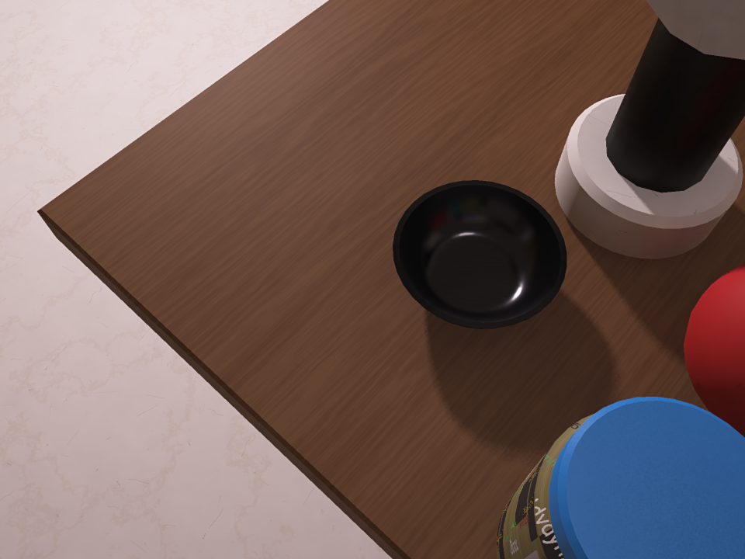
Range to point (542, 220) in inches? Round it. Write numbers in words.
thirteen inches
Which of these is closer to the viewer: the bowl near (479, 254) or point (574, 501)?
point (574, 501)
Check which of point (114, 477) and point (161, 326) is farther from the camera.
point (114, 477)
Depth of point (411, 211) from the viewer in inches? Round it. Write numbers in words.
thirteen inches
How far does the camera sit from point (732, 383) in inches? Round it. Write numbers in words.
ten inches
